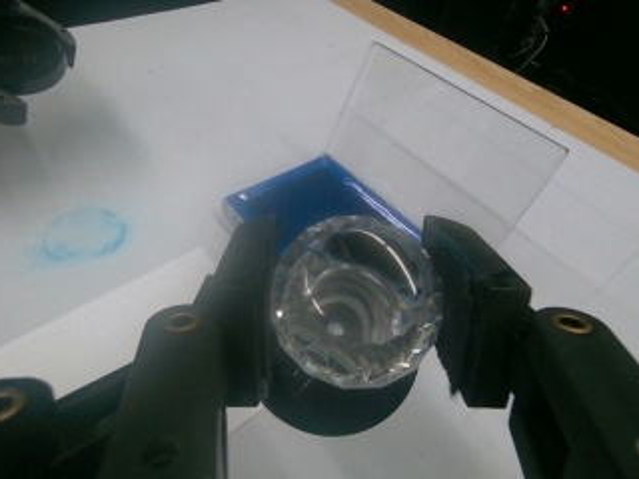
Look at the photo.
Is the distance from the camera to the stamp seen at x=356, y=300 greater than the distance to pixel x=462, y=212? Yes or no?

no

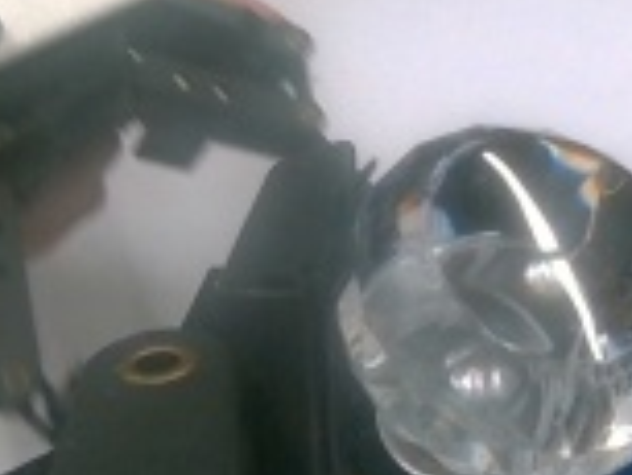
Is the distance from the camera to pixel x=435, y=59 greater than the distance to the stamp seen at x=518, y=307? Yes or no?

yes

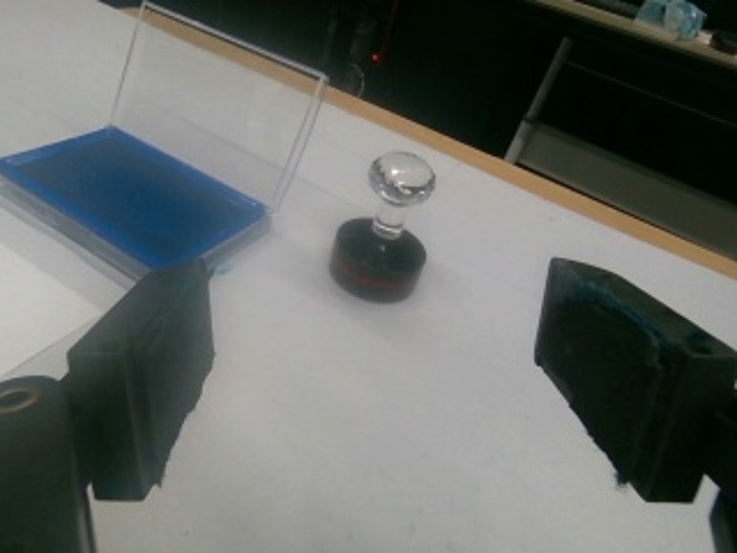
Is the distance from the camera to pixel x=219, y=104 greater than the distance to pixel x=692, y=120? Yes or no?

no

